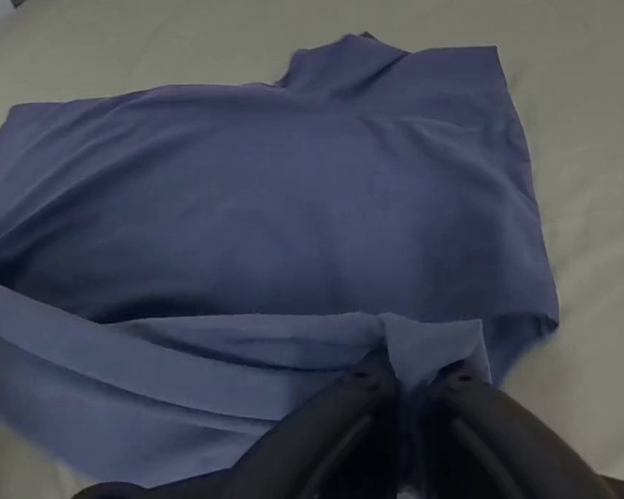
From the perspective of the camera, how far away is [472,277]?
0.224 metres

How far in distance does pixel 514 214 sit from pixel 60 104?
1.727ft

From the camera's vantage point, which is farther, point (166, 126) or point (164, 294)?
point (166, 126)

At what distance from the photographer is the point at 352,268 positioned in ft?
0.831

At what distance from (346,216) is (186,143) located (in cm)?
16.6

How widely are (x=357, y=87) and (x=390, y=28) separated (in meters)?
0.139

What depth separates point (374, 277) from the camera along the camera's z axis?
0.810 feet

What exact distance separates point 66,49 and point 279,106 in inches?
20.18

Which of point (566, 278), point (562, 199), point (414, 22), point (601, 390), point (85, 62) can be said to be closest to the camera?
point (601, 390)

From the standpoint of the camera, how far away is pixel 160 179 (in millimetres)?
333

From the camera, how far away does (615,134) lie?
25.9 centimetres

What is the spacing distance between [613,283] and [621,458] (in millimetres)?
108

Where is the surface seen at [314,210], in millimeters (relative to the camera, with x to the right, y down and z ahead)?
(1, -26, 281)

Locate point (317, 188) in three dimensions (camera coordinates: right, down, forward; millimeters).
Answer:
(4, -43, 289)

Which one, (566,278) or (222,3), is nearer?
(566,278)

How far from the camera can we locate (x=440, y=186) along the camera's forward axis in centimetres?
26.4

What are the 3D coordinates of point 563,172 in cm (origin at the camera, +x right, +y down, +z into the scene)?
(18.0, -5.2, 25.5)

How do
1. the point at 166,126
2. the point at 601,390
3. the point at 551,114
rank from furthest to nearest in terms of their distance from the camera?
the point at 166,126 > the point at 551,114 > the point at 601,390

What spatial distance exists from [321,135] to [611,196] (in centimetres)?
22.4

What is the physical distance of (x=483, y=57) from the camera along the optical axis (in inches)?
11.79

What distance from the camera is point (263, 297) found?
25.7 centimetres

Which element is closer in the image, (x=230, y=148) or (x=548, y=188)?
(x=548, y=188)

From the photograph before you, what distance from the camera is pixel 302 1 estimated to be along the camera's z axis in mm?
485
